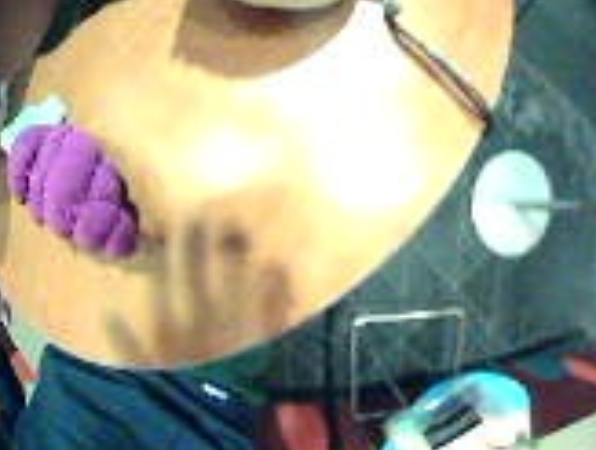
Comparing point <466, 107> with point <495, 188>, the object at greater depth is point <495, 188>.
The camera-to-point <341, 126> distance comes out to 20 cm.
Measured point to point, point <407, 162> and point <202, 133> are 15 cm apart.
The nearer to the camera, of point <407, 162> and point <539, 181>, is point <407, 162>.
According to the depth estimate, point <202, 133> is 21 cm from the camera.
